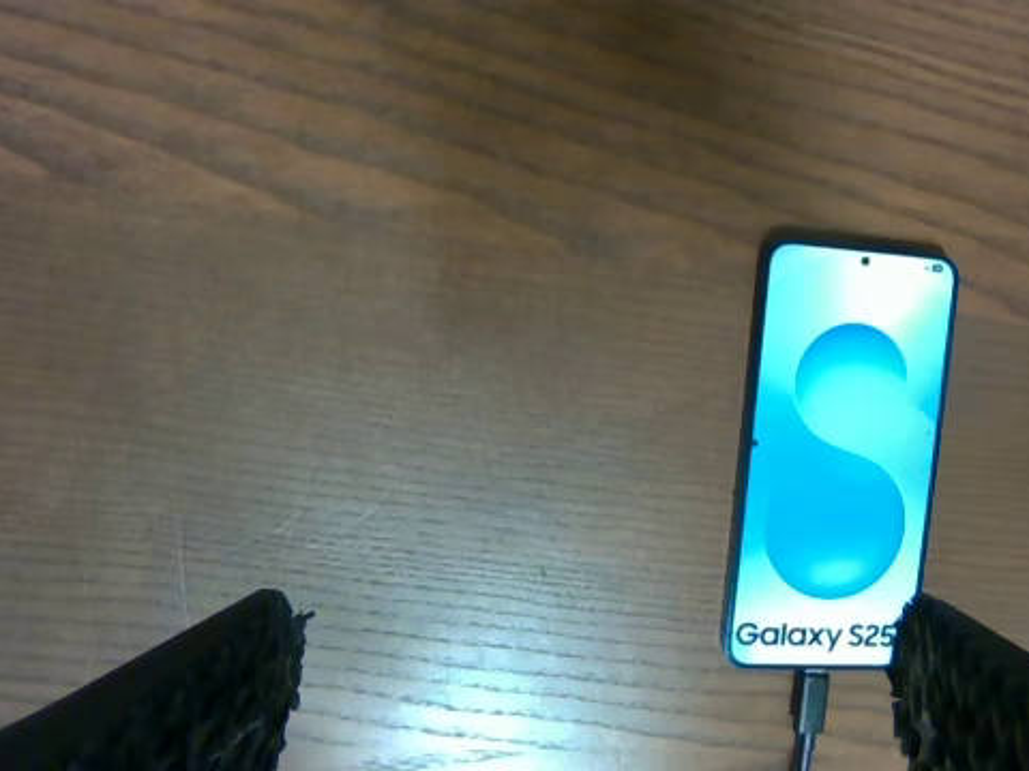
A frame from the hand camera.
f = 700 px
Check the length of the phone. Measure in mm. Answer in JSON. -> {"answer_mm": 160}
